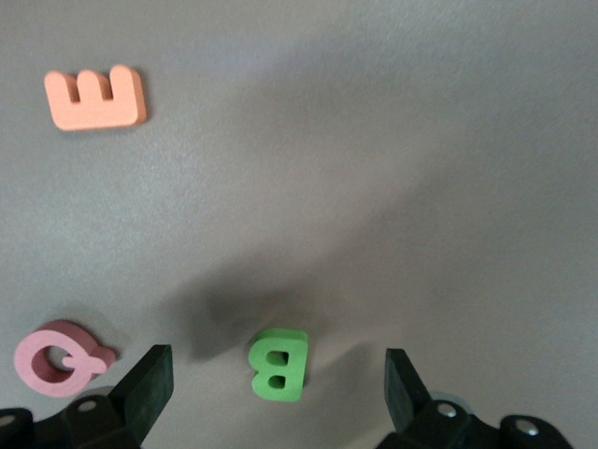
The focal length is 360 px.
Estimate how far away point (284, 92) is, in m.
0.136
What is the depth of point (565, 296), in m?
0.160
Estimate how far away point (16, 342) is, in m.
0.158
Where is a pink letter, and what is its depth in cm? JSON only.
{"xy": [90, 359], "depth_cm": 15.4}
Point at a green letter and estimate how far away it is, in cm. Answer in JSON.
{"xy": [278, 350], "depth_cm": 15.4}
